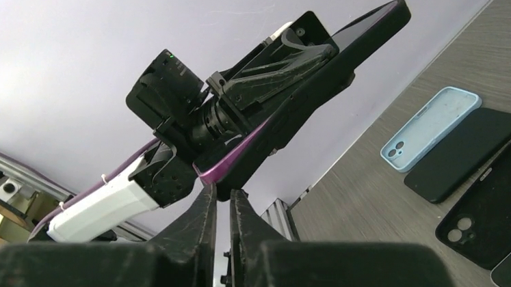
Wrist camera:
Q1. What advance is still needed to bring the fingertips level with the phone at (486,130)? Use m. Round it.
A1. 0.20 m

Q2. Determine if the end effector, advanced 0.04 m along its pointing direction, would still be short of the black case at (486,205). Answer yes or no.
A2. Yes

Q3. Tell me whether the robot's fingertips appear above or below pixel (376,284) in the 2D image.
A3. Above

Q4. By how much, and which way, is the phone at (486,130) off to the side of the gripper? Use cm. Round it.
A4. 34 cm to the right

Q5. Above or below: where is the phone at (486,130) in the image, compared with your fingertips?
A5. Above

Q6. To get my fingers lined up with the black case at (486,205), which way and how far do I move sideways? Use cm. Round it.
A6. 30 cm to the right

